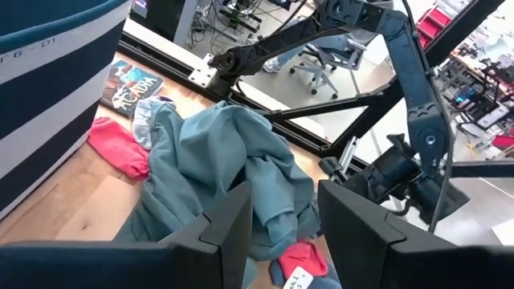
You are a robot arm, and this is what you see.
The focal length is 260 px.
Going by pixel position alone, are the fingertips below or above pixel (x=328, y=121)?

The fingertips appear below pixel (x=328, y=121) in the image.

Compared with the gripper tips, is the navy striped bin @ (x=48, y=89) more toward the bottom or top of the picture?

The navy striped bin @ (x=48, y=89) is closer to the top edge than the gripper tips.

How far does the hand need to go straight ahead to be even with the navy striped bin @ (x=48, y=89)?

The forward offset of the navy striped bin @ (x=48, y=89) from the gripper's fingertips along the tool axis is 14 cm.

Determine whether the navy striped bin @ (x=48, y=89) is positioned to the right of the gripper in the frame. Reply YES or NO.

NO

